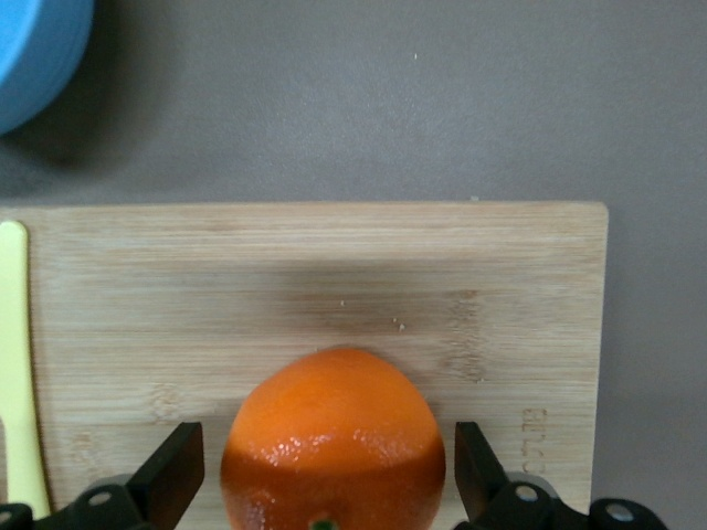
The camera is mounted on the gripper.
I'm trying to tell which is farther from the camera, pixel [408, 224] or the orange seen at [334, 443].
pixel [408, 224]
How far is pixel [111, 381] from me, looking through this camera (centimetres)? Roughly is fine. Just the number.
18
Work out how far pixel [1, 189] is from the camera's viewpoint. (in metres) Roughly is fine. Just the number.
0.18
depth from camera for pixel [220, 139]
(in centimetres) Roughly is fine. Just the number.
18
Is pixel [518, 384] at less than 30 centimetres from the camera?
yep
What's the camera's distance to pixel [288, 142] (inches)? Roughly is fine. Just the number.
7
